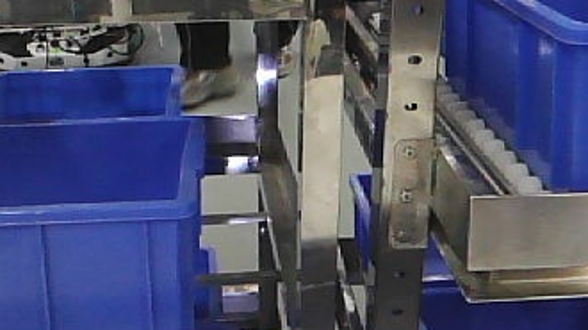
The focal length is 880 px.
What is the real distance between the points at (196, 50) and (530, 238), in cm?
210.0
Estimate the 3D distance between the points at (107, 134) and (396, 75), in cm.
47.8
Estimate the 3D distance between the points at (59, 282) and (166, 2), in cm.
30.7
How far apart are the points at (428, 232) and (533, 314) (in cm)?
58.3
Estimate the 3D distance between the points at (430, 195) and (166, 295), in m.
0.28
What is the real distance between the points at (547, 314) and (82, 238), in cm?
85.0
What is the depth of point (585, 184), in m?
0.77
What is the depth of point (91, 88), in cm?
157.3
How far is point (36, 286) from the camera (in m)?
0.86
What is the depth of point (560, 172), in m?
0.79
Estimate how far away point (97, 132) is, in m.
1.16
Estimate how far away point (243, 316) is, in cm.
183.3
